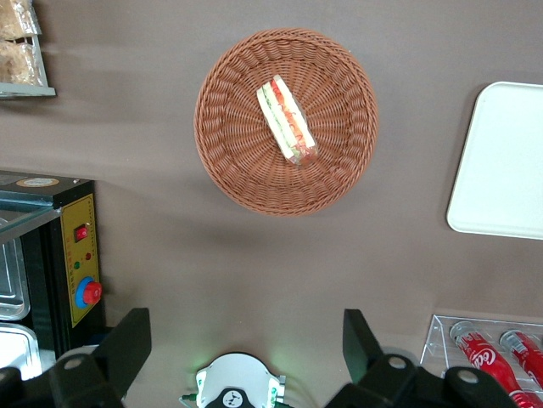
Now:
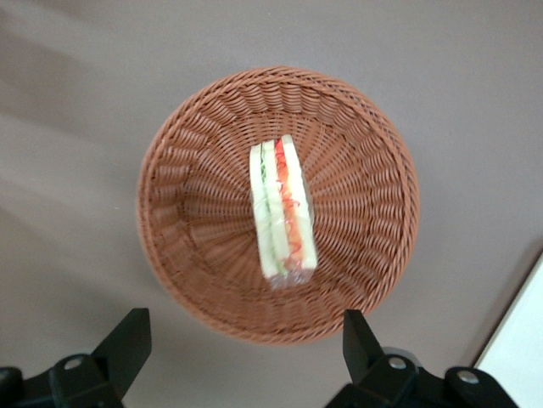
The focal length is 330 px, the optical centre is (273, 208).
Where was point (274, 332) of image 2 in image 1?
[307, 205]
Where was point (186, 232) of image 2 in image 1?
[232, 161]
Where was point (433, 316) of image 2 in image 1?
[413, 168]
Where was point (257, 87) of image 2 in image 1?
[248, 50]
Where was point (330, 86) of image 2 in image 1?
[293, 33]
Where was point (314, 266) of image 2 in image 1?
[314, 145]
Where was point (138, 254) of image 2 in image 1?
[206, 187]
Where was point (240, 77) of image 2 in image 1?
[236, 47]
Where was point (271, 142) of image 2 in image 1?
[268, 83]
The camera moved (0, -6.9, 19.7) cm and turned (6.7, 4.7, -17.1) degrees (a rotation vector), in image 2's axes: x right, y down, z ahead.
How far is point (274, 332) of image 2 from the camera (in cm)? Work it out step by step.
In image 1: (307, 205)
Lens distortion: small
With the camera's turn undone = (307, 205) rotated by (-6.7, -4.7, 17.1) degrees = (274, 249)
Disparity in y = 249 − 332 = -83 px
Pixels from centre = 249 − 208 = 41 px
Depth = (focal length × move down − pixels from centre × move ahead) / disparity = (330 × (-6.9) − 41 × 19.7) / (-83) = (-2277 − 807.7) / (-83) = -3084.7 / (-83) = 37.2 cm
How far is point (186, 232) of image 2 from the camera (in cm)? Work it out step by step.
In image 1: (232, 161)
Lens distortion: small
With the camera's turn undone = (232, 161) rotated by (-6.7, -4.7, 17.1) degrees = (215, 185)
Disparity in y = 185 − 232 = -47 px
Pixels from centre = 185 − 208 = -23 px
Depth = (focal length × move down − pixels from centre × move ahead) / disparity = (330 × (-6.9) − (-23) × 19.7) / (-47) = (-2277 − (-453.1)) / (-47) = -1823.9 / (-47) = 38.8 cm
